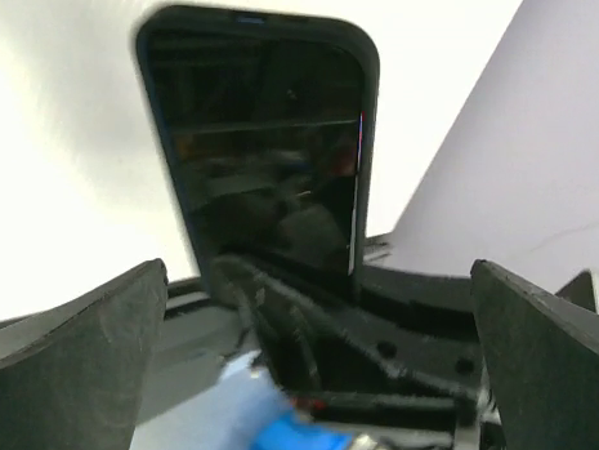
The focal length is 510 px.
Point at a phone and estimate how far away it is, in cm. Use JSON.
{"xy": [262, 97], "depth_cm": 16.3}
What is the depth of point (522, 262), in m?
0.794
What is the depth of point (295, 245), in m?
0.212
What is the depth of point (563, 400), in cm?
9.1
